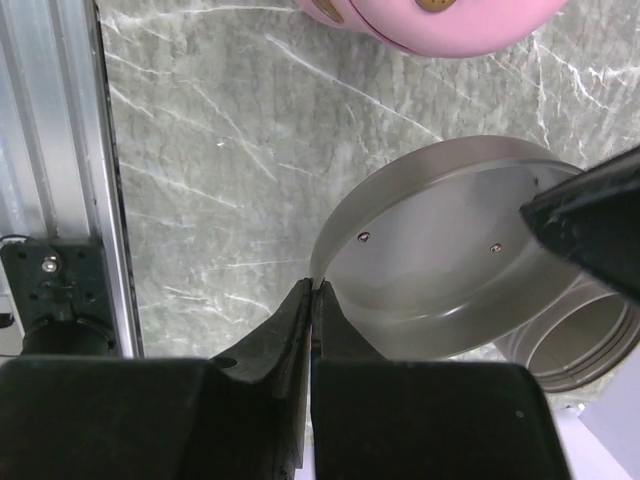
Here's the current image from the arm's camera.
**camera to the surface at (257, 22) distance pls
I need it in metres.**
0.265 m

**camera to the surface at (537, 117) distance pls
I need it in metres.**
0.355 m

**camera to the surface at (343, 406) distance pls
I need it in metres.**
0.031 m

